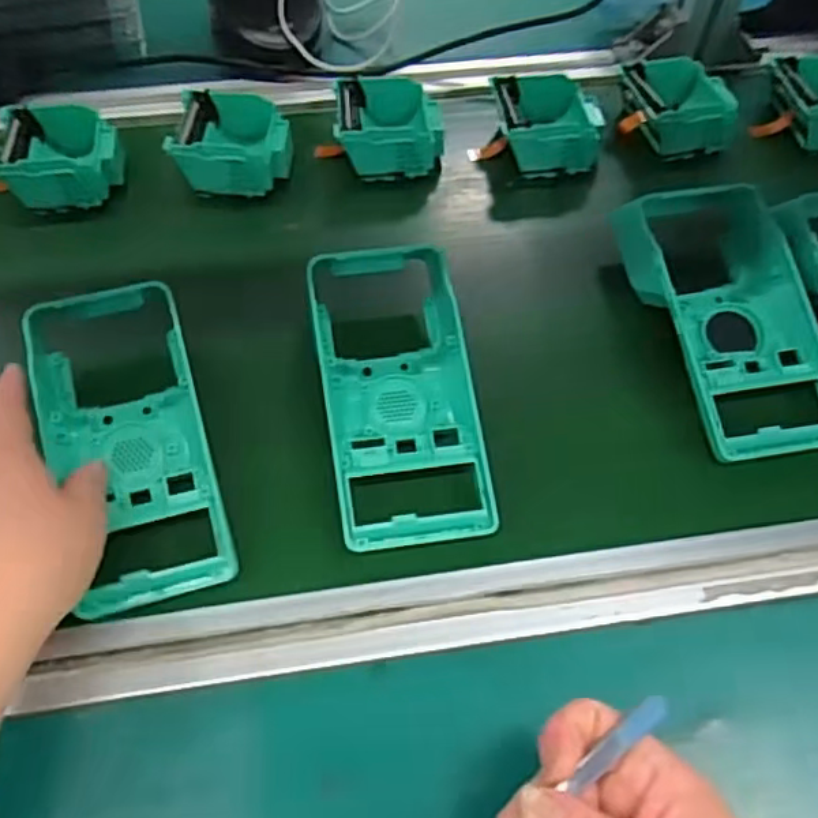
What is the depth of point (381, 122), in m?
0.565
